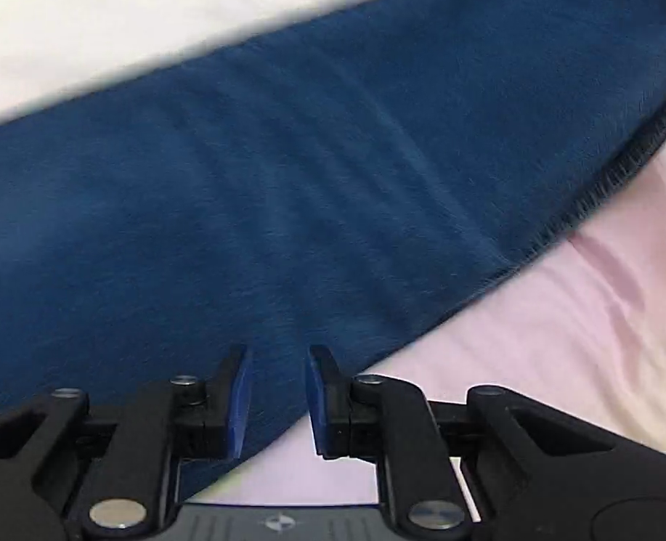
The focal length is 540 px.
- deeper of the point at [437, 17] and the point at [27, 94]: point at [437, 17]
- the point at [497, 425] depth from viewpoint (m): 0.086
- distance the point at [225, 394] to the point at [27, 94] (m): 0.238
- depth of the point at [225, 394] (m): 0.107
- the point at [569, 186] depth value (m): 0.268
